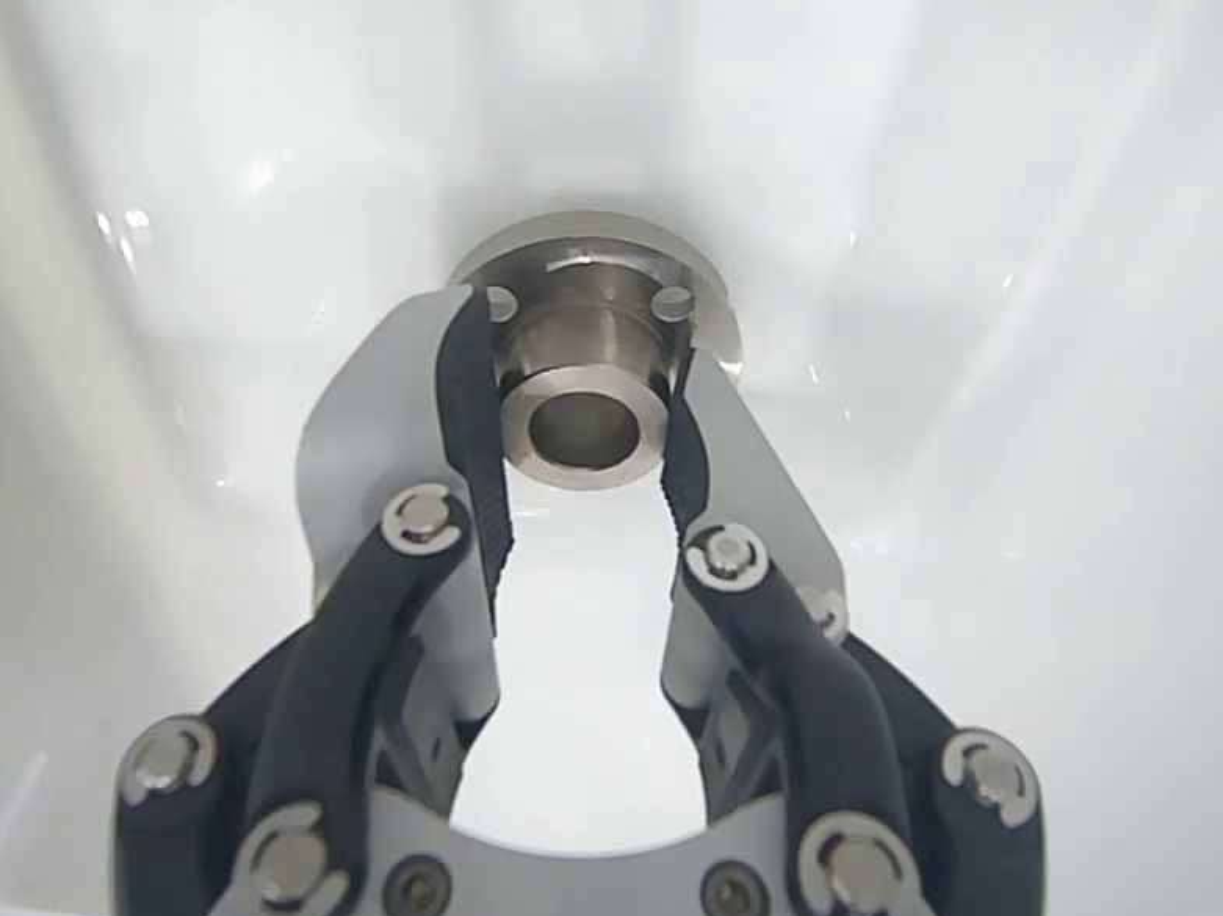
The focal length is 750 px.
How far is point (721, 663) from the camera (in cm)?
8.4
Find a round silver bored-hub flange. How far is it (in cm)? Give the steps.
Pixel: (603, 301)
Endpoints: (568, 213), (646, 472)
Span in pixels = √((646 − 568)² + (472 − 213)²) = 270 px
Physical span ≈ 4.8 cm
Distance from the camera = focal length × physical span / span in pixels = 750 × 4.8 / 270 = 13.3 cm
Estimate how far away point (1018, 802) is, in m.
0.070
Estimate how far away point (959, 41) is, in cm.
10.9
